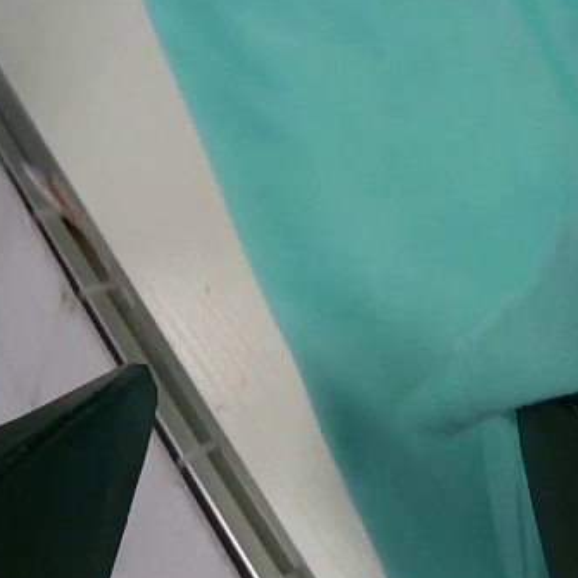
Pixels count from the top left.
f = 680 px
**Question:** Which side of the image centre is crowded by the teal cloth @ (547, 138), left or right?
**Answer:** right

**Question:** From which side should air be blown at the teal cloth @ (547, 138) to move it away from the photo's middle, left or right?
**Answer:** left

